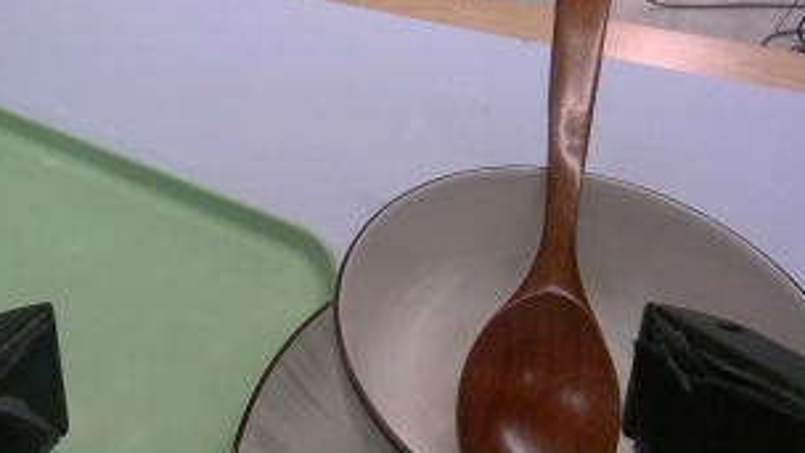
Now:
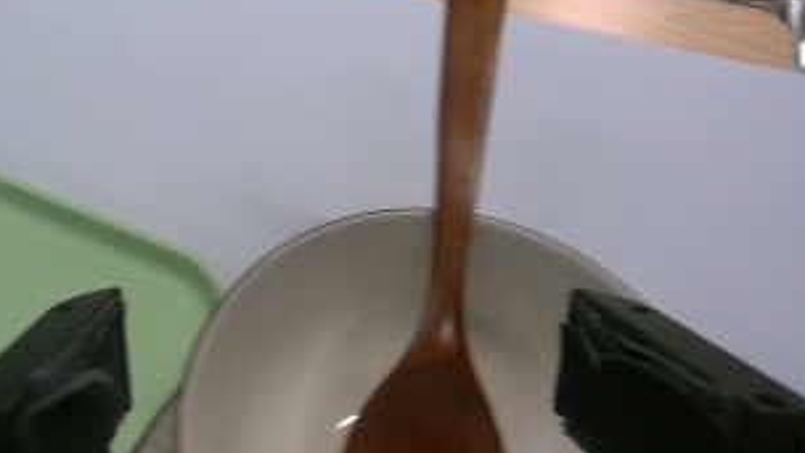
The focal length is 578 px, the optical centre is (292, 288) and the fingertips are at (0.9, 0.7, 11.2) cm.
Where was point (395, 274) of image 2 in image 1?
[507, 226]
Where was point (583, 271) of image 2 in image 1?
[699, 226]
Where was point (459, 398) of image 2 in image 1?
[571, 327]
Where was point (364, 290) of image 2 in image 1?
[479, 238]
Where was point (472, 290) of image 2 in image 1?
[582, 240]
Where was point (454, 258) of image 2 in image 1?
[566, 208]
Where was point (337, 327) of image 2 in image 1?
[451, 278]
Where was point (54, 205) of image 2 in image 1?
[182, 185]
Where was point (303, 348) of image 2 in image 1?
[419, 294]
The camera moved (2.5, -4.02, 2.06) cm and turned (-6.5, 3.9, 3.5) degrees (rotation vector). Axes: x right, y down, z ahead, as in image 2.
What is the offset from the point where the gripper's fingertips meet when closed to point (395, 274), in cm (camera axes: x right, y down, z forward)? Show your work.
In image 1: (507, 226)
Lens distortion: small
Without the rotation = (507, 226) rotated by (6.5, -3.9, -3.5) degrees = (461, 149)
Shift in y = 149 - 274 = -125 px
Pixels from centre = 149 - 288 = -139 px
Depth = (focal length * move down - pixels from centre * move ahead) / shift = (578 * (-4.02) - (-139) * 2.06) / (-125) = (-2323.56 - (-286.34)) / (-125) = -2037.22 / (-125) = 16.3 cm
Right of the camera = (x - centre x) * depth / focal length = (395 - 292) * 16.3 / 578 = 2.9 cm
Down from the camera = (y - centre y) * depth / focal length = (274 - 288) * 16.3 / 578 = -0.4 cm
From the fingertips = (right, down, depth) - fingertips = (2.9, -0.4, 16.3) - (0.9, 0.7, 11.2) = (2.0, -1.1, 5.1) cm
If I closed now, would that point be between the fingertips? no
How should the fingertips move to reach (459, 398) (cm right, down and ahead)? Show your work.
In image 1: (571, 327)
Lens distortion: small
Without the rotation = (571, 327) rotated by (6.5, -3.9, -3.5) degrees = (524, 246)
Shift in y = 246 - 398 = -152 px
Pixels from centre = 246 - 288 = -42 px
Depth = (focal length * move down - pixels from centre * move ahead) / shift = (578 * (-4.02) - (-42) * 2.06) / (-152) = (-2323.56 - (-86.52)) / (-152) = -2237.04 / (-152) = 14.7 cm
Right of the camera = (x - centre x) * depth / focal length = (459 - 292) * 14.7 / 578 = 4.2 cm
Down from the camera = (y - centre y) * depth / focal length = (398 - 288) * 14.7 / 578 = 2.8 cm
From the fingertips = (right, down, depth) - fingertips = (4.2, 2.8, 14.7) - (0.9, 0.7, 11.2) = (3.3, 2.1, 3.5) cm
If I closed now, would that point be between the fingertips? no
